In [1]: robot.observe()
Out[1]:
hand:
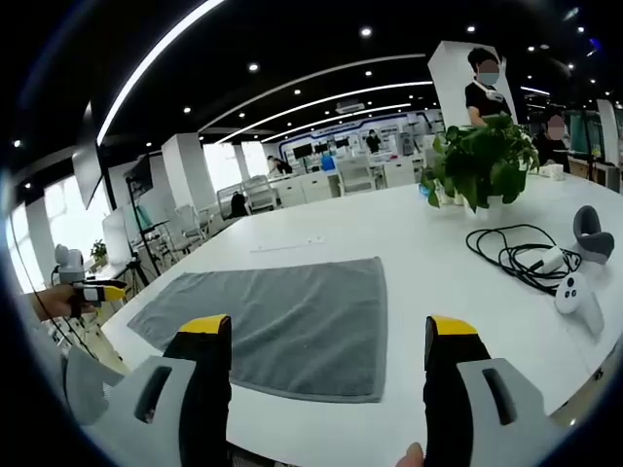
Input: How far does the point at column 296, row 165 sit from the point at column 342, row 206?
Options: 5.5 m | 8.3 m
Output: 5.5 m
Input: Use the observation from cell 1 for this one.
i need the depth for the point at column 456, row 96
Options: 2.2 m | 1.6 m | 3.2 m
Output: 2.2 m
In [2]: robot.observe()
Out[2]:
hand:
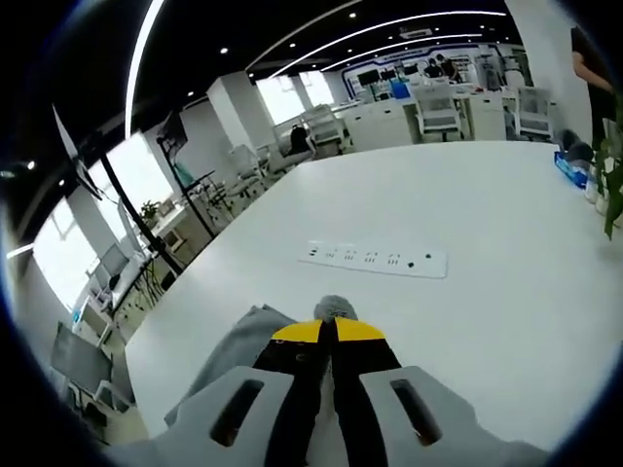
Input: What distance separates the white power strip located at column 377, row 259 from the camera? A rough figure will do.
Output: 0.3 m
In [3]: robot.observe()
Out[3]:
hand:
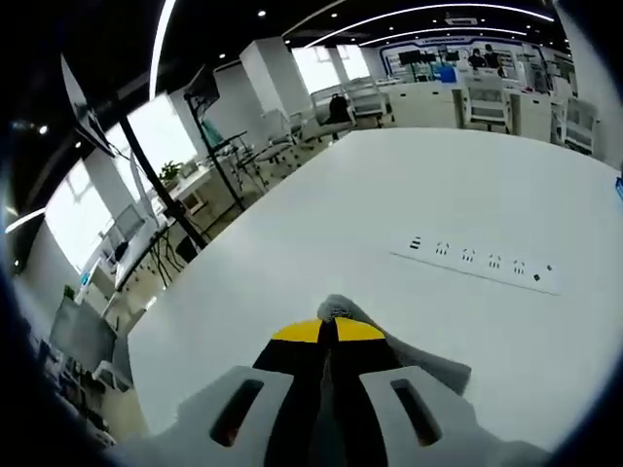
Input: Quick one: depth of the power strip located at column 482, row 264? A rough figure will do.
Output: 0.2 m
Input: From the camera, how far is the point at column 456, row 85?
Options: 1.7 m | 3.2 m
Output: 1.7 m
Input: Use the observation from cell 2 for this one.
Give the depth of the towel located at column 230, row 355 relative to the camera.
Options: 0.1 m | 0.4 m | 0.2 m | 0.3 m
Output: 0.3 m
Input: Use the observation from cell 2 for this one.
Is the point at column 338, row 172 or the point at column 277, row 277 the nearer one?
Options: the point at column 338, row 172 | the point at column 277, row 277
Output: the point at column 277, row 277
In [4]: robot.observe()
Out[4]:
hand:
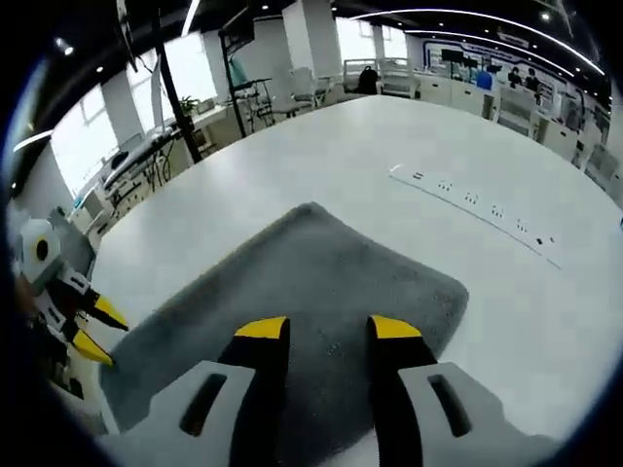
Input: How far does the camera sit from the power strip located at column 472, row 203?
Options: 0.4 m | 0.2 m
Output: 0.2 m
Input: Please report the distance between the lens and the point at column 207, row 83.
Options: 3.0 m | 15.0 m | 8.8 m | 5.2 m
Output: 3.0 m
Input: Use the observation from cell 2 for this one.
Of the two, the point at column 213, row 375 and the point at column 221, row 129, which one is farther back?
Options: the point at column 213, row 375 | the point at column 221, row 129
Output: the point at column 221, row 129
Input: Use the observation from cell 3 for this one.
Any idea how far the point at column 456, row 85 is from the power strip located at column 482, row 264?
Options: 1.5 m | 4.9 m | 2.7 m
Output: 2.7 m
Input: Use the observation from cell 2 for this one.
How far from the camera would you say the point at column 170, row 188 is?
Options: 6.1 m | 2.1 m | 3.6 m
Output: 3.6 m
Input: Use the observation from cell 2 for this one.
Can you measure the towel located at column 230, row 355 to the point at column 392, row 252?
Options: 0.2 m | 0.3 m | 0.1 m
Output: 0.3 m
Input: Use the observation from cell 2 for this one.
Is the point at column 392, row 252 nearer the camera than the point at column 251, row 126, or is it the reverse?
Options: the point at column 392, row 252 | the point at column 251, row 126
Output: the point at column 392, row 252
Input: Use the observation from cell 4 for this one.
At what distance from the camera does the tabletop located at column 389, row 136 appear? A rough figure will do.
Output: 0.4 m
